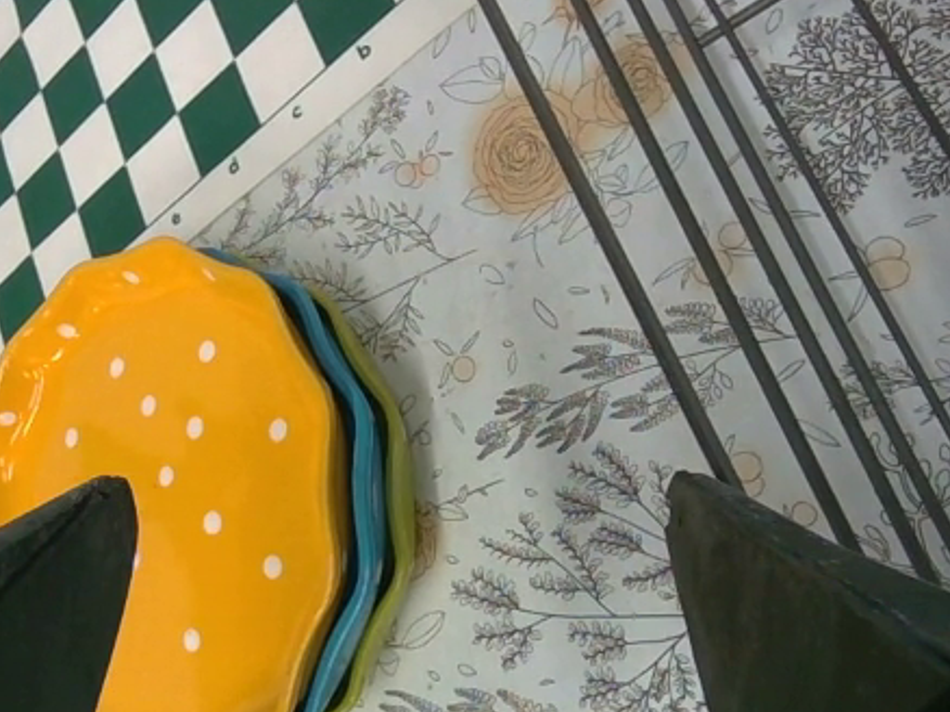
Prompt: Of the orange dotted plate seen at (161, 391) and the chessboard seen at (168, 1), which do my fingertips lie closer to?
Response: orange dotted plate

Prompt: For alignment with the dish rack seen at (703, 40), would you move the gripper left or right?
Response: right

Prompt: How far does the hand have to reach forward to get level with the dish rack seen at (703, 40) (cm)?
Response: 18

